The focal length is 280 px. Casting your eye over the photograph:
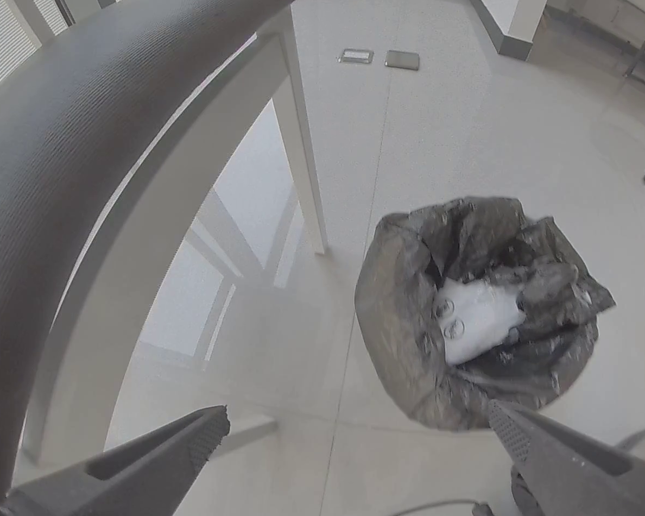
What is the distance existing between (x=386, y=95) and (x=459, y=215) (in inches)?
26.23

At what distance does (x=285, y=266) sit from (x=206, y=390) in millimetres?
273

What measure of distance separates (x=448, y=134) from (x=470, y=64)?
49.8 cm

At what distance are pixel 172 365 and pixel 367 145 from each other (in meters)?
0.653

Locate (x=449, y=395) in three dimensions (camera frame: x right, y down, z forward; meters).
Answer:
(0.113, 0.123, 0.219)

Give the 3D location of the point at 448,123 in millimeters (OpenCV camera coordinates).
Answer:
(346, -385, 702)

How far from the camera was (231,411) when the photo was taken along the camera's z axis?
43.4 centimetres

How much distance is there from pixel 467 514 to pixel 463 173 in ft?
2.309

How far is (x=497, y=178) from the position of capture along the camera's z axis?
603mm

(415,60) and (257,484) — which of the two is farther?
(415,60)

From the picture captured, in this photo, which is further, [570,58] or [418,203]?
[570,58]

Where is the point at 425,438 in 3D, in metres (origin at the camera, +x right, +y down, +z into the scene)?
(0.163, 0.293, 0.384)

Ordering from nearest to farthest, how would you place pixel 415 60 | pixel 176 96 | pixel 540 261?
pixel 176 96 < pixel 540 261 < pixel 415 60

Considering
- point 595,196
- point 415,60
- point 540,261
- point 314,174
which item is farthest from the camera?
point 415,60

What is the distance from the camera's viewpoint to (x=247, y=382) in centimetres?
45.5

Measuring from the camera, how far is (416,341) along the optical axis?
0.766ft

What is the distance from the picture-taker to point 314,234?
496 millimetres

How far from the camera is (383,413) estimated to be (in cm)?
41.2

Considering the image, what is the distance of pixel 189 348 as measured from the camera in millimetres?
490

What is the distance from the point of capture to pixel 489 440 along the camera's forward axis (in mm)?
368

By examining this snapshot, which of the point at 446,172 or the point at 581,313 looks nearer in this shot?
the point at 581,313

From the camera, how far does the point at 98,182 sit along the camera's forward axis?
0.265 ft

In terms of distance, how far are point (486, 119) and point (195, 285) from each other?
89.4 cm
